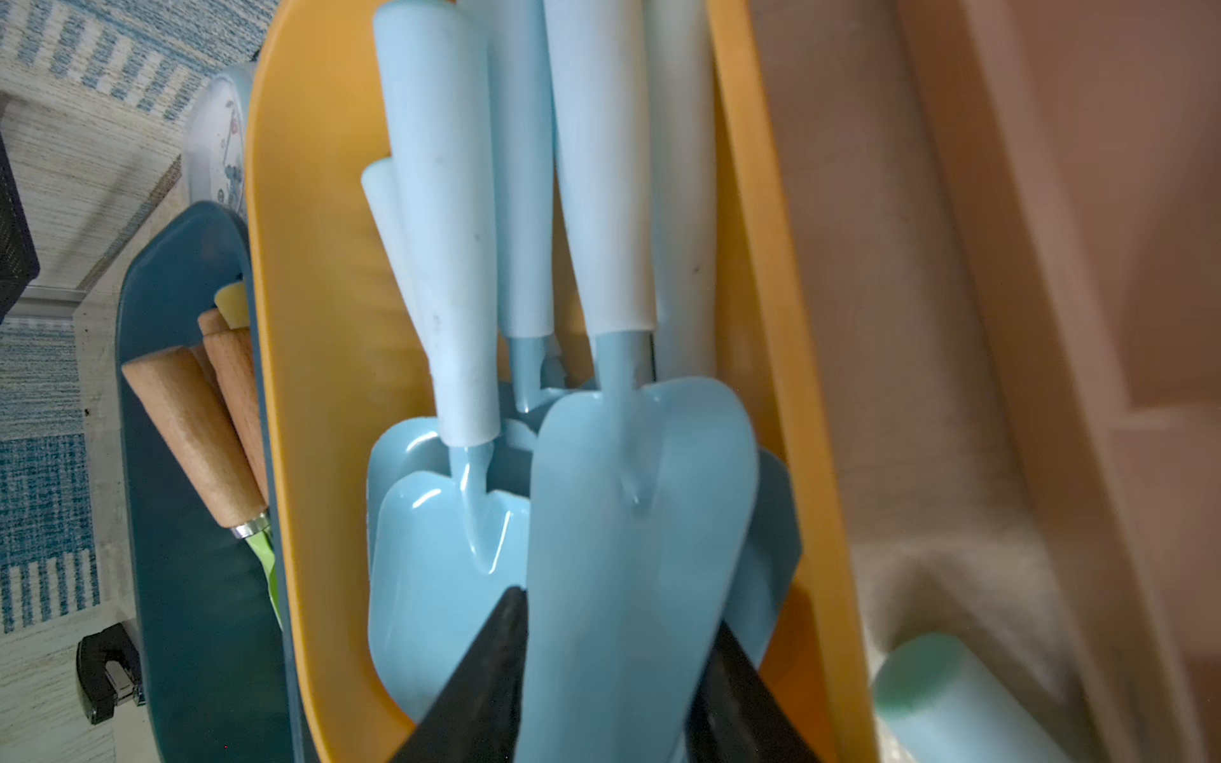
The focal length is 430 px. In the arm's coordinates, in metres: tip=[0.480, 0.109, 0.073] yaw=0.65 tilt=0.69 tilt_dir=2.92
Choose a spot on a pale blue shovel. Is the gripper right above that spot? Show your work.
Pale blue shovel: pixel (451, 528)
Spot straight below the gripper: (606, 623)
Gap right in the picture ~ -0.067 m
Gap up in the picture ~ 0.006 m
Picture right, in the arm's axes = (cos(yaw), sin(yaw)) = (cos(0.65), sin(0.65)) = (0.796, 0.605)
Picture up, in the arm's axes = (-sin(yaw), cos(yaw)) = (-0.605, 0.796)
Move = gap right * picture right + gap up * picture up = -0.067 * (0.796, 0.605) + 0.006 * (-0.605, 0.796) = (-0.057, -0.036) m
New position = tip + move = (0.480, 0.109) + (-0.057, -0.036) = (0.423, 0.073) m
Length of the move = sqrt((-0.057)**2 + (-0.036)**2) = 0.067 m
Lined up (within 0.02 m)? 0.067 >= 0.02, so no
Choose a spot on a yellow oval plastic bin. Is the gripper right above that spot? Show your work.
Yellow oval plastic bin: pixel (345, 369)
Spot straight below the gripper: (606, 623)
Gap right in the picture ~ -0.119 m
Gap up in the picture ~ 0.057 m
Picture right, in the arm's axes = (cos(yaw), sin(yaw)) = (cos(0.65), sin(0.65)) = (0.796, 0.605)
Picture up, in the arm's axes = (-sin(yaw), cos(yaw)) = (-0.605, 0.796)
Move = gap right * picture right + gap up * picture up = -0.119 * (0.796, 0.605) + 0.057 * (-0.605, 0.796) = (-0.129, -0.027) m
New position = tip + move = (0.480, 0.109) + (-0.129, -0.027) = (0.351, 0.082) m
Length of the move = sqrt((-0.129)**2 + (-0.027)**2) = 0.132 m
Lined up (within 0.02 m)? 0.132 >= 0.02, so no
